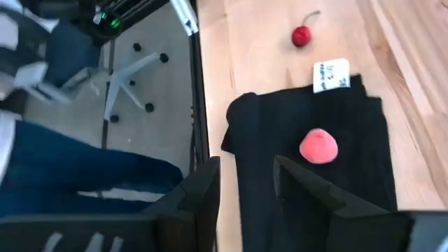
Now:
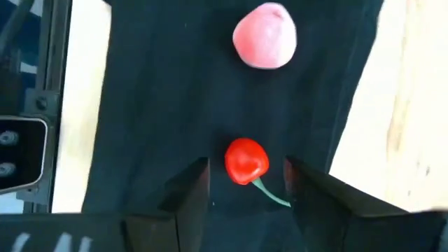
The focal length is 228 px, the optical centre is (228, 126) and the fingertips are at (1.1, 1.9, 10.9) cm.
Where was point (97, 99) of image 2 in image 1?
[238, 208]
